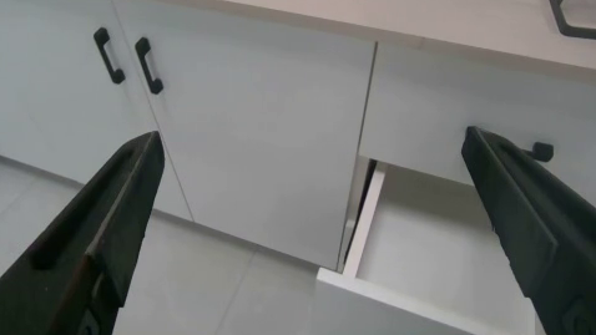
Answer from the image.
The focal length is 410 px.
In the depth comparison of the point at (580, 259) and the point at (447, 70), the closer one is the point at (580, 259).
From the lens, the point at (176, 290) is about 101.6 centimeters away.
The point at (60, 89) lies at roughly 76.6 centimeters from the camera.
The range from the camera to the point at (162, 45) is 58.8 centimeters.
